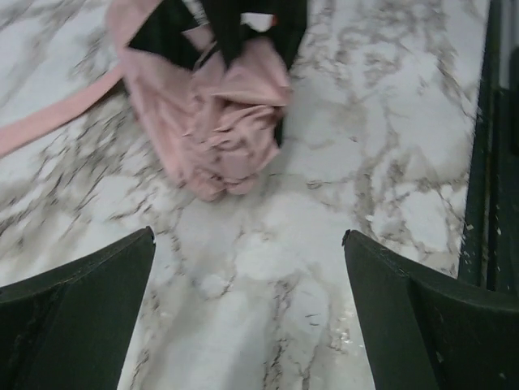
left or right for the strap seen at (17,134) left
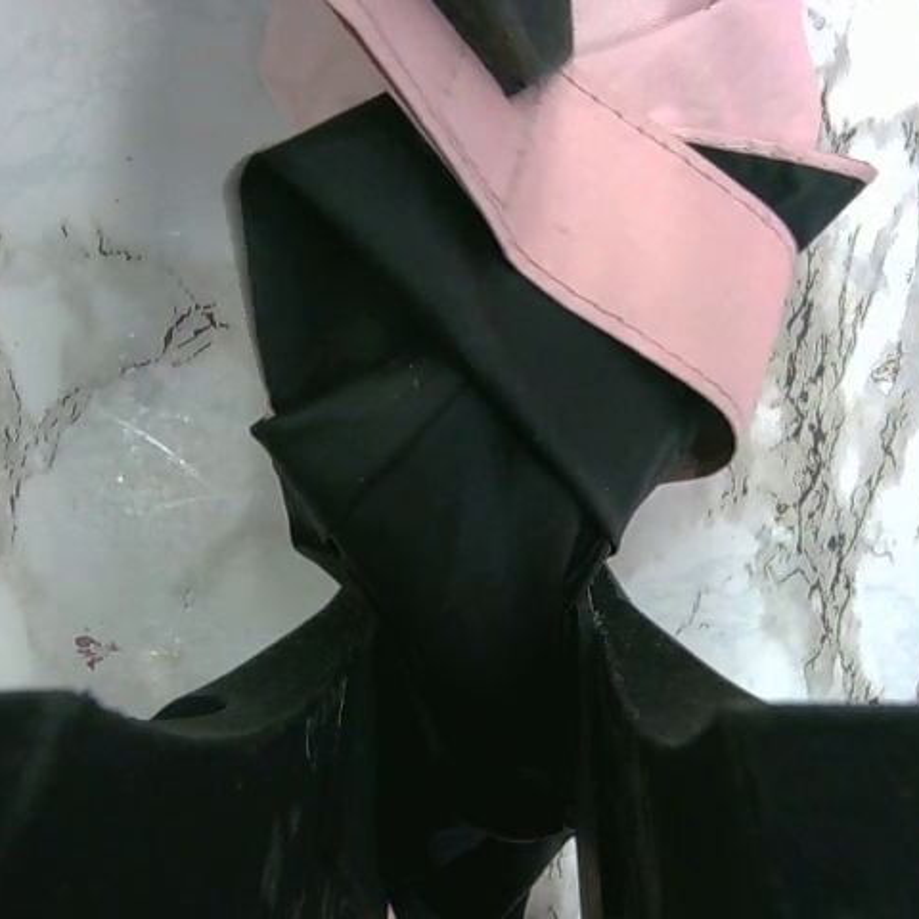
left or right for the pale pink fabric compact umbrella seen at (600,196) right
